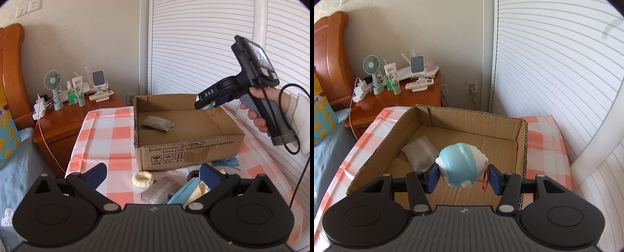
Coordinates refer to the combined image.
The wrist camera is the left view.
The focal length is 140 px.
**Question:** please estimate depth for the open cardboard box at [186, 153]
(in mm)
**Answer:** 288 mm

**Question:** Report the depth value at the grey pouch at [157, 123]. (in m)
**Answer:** 0.398 m

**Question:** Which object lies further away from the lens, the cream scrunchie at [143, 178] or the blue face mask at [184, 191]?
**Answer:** The cream scrunchie

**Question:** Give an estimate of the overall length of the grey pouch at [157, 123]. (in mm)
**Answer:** 83 mm

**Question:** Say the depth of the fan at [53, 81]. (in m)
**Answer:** 0.584 m

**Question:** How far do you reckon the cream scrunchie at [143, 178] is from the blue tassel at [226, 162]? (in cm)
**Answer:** 21.4 cm

